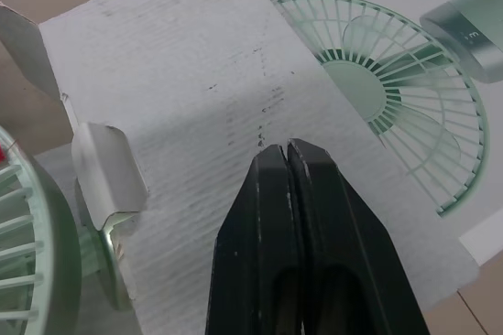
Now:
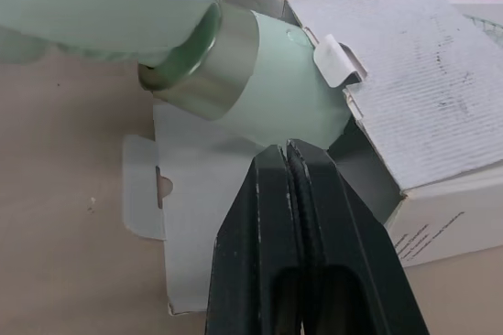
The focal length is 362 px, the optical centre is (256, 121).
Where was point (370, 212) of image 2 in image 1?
on the gripper
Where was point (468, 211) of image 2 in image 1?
out of view
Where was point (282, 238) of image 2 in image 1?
on the gripper
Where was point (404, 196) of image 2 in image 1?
out of view
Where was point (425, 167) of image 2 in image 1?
out of view
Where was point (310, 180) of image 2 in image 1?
on the gripper
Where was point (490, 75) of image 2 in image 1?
hidden
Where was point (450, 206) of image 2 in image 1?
out of view
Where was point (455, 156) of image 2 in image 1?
out of view
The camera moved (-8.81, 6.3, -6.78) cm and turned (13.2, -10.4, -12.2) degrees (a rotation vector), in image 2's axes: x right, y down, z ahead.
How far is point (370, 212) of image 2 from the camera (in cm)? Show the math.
Same point in image 1: it moves with the camera, so can't triangulate
Depth ≈ 6.8 cm
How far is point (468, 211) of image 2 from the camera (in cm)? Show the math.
Same point in image 1: out of view, so can't triangulate
Depth ≈ 15.8 cm
